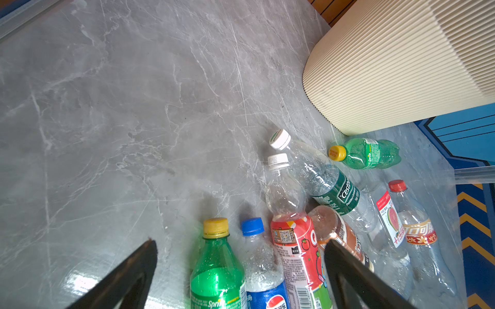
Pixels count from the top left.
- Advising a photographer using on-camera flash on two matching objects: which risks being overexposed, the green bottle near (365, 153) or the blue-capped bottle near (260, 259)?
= the blue-capped bottle
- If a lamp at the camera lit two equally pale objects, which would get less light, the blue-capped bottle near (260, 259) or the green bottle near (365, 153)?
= the green bottle
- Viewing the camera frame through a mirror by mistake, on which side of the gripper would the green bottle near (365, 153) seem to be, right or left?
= left
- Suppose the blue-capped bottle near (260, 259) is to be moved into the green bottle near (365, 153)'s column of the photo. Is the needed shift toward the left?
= no
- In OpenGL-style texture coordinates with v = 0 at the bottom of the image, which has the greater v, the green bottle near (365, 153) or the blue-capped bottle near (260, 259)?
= the green bottle
